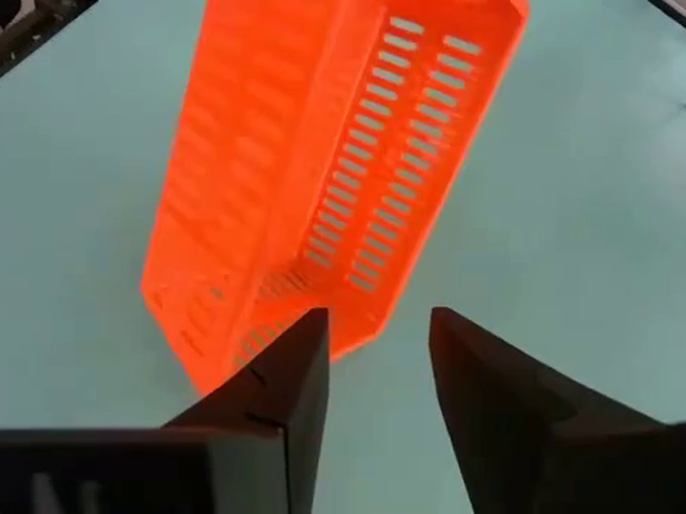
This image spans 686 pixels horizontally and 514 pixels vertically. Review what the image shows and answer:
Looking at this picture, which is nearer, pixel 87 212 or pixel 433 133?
pixel 433 133

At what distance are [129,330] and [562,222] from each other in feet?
0.94

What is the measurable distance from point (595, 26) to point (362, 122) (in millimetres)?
439

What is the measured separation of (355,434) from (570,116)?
1.081 feet

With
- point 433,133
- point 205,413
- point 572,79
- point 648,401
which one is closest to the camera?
point 205,413

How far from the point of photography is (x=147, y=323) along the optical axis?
0.20 m

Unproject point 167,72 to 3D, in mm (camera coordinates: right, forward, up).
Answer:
(-95, 252, 100)

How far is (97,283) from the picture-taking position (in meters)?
0.20

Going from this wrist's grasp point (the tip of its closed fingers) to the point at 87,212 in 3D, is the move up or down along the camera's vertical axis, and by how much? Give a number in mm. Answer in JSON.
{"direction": "up", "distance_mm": 38}

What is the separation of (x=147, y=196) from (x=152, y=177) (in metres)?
0.01

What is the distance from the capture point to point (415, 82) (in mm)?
170

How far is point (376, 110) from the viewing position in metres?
0.18

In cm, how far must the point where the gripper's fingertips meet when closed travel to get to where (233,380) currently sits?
4.8

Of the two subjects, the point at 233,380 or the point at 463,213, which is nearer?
the point at 233,380

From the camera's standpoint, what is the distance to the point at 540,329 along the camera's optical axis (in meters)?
0.28

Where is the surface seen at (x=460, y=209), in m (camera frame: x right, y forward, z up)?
(0.075, 0.296, 0.030)

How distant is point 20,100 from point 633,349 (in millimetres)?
377

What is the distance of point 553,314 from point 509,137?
13.8cm

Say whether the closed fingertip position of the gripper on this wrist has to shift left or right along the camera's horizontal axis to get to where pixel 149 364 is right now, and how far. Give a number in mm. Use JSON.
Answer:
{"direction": "left", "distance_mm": 91}

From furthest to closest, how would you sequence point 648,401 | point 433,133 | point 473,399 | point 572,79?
point 572,79 > point 648,401 > point 433,133 > point 473,399

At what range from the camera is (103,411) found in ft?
0.58

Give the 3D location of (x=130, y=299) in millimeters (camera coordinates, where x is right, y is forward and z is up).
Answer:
(-90, 198, -18)

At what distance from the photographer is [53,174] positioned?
0.679 feet

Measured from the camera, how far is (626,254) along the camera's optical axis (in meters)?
0.34

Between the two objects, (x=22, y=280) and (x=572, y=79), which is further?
(x=572, y=79)

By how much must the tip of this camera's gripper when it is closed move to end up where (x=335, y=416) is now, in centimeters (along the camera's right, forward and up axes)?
(-1.5, 10.2, -5.4)

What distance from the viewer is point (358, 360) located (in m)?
0.23
